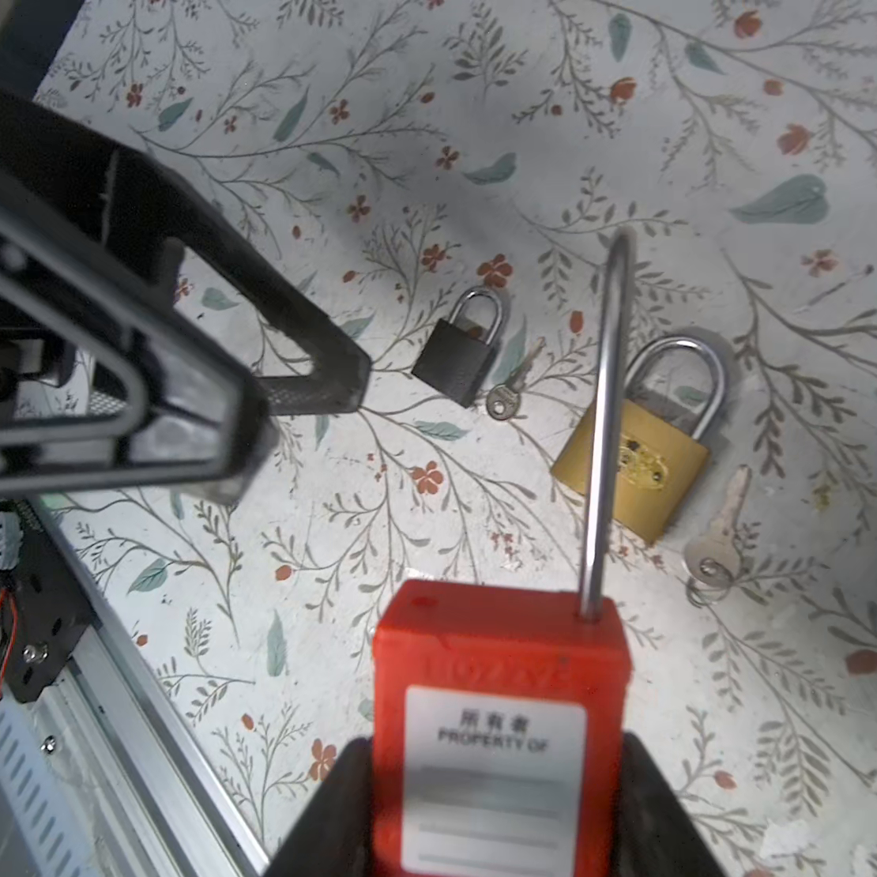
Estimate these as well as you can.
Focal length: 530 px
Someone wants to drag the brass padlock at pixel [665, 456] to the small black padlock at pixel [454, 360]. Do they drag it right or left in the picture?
left
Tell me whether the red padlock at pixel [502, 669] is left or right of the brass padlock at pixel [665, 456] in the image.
left
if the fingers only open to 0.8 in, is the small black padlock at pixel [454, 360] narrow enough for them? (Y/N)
N
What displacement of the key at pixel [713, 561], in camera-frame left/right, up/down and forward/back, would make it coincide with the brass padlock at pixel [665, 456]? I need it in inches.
0.7 in left / 1.4 in up / 0.1 in back
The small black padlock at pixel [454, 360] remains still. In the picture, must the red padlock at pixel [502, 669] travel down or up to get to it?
up
